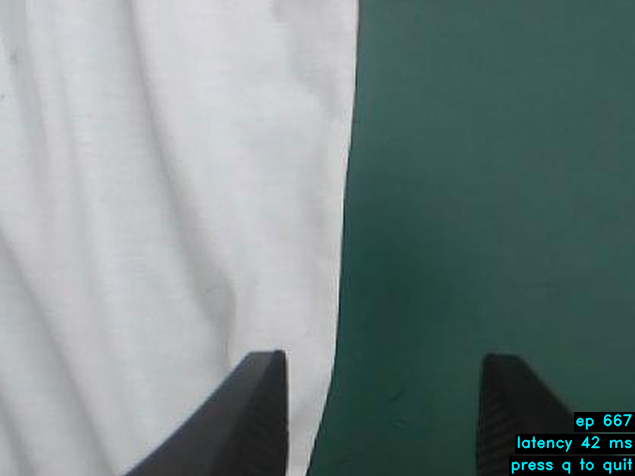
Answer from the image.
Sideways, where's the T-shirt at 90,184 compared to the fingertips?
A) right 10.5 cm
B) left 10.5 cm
B
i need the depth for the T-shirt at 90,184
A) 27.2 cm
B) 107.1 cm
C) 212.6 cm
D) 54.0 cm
A
